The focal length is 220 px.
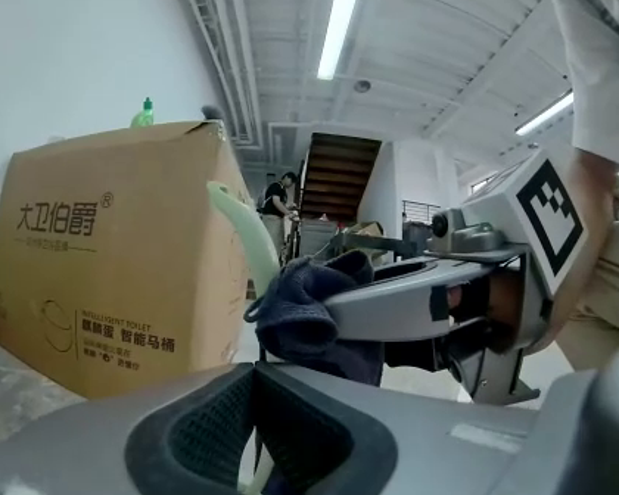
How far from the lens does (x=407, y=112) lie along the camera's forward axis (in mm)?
3249

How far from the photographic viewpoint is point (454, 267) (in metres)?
0.12

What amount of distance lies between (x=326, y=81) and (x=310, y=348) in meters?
3.47

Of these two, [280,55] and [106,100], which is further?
[280,55]

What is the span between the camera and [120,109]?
2.722ft

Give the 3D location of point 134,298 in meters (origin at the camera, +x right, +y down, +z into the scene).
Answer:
(-0.330, 0.100, 0.335)

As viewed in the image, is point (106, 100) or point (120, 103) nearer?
point (106, 100)

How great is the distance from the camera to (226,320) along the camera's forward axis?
0.52m

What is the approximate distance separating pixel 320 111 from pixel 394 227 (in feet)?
7.22

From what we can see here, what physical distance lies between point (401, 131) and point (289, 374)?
4.49 m

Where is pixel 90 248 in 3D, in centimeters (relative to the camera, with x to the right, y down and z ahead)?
(-44.9, -0.1, 32.1)

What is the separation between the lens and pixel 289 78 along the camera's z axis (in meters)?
2.63

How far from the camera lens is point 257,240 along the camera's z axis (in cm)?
14.1

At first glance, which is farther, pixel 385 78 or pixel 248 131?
pixel 248 131

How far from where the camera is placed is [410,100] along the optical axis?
298.0 centimetres

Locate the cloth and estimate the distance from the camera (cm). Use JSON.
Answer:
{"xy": [301, 307], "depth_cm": 11.2}

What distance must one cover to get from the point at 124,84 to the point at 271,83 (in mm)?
2369

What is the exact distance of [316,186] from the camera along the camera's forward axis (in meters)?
4.66

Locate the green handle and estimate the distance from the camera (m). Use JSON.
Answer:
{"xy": [243, 230], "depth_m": 0.140}
